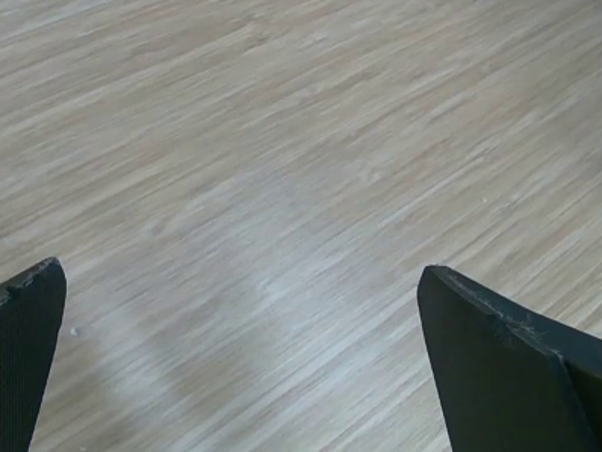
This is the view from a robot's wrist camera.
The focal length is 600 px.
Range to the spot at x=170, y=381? Looks like 23.7 cm.
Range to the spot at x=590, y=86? Looks like 35.8 cm.
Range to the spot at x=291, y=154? Looks like 27.8 cm.
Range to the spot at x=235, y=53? Looks like 27.9 cm.
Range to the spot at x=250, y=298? Looks like 25.6 cm.
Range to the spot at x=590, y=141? Looks like 34.8 cm.
